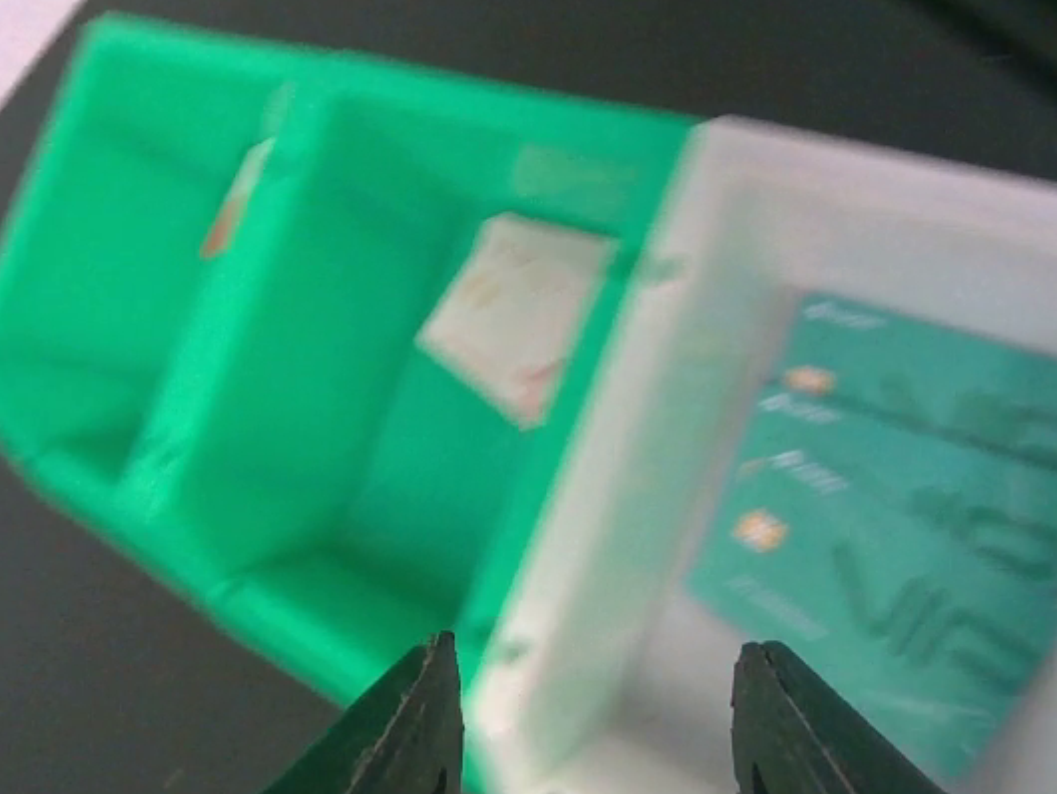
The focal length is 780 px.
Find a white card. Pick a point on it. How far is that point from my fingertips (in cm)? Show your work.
Where the fingertips would meet: pixel (597, 683), depth ≈ 9.6 cm
White card: pixel (505, 324), depth ≈ 27.0 cm
Forward = object depth - fingertip depth = 27.0 - 9.6 = 17.4 cm
Right of the fingertips ≈ -2.6 cm
Down from the fingertips ≈ -6.3 cm
Distance = √(forward² + right² + down²) = √(17.4² + (-2.6)² + (-6.3)²) = 18.7 cm
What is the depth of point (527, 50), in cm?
29.5
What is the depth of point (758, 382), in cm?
22.9
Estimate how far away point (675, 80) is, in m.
0.27
